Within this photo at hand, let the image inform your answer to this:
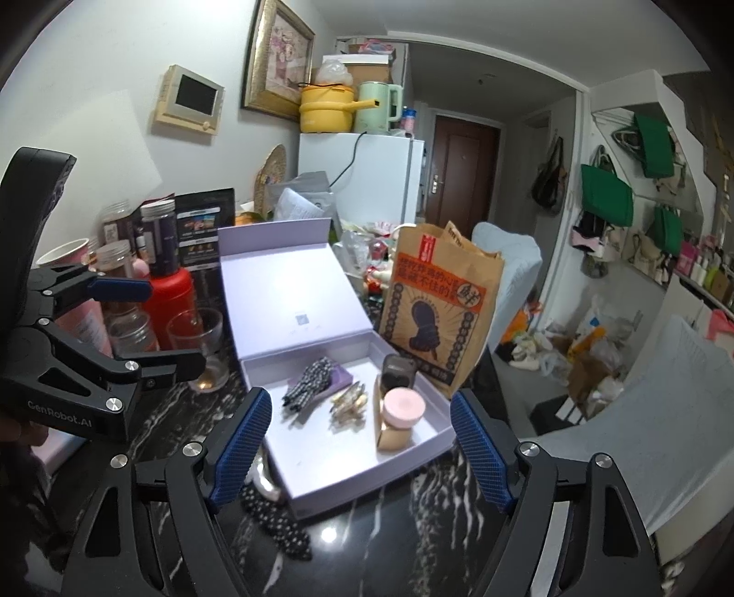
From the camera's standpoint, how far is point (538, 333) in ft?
5.92

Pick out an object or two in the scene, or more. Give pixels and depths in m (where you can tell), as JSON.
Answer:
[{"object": "white fridge", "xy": [363, 175], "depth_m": 1.028}, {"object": "white wall", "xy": [115, 83]}, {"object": "dark door", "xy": [464, 156], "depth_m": 3.235}, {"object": "black marbled table", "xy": [395, 528], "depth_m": 0.237}]

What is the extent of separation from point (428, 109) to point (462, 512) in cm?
409.9

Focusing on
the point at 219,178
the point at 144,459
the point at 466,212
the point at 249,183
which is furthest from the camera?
the point at 466,212

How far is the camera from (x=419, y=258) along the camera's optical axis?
381 millimetres

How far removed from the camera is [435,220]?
373.4cm

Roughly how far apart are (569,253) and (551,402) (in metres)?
1.05

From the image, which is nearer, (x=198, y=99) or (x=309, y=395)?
(x=309, y=395)

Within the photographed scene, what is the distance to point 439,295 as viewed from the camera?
0.38m

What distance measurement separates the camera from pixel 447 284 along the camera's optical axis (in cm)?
36.5

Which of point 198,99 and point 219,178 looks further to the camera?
point 219,178

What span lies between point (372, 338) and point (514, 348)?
1640 millimetres

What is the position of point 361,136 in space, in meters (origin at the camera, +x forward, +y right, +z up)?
(0.954, 0.001, 0.695)

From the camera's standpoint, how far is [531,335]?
184.2 cm

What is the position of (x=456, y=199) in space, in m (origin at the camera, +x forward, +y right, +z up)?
(3.536, 1.318, 1.570)

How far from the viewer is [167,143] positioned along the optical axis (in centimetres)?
46.3

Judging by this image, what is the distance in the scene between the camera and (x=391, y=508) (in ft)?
0.85

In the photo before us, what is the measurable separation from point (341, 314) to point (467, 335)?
0.21 metres
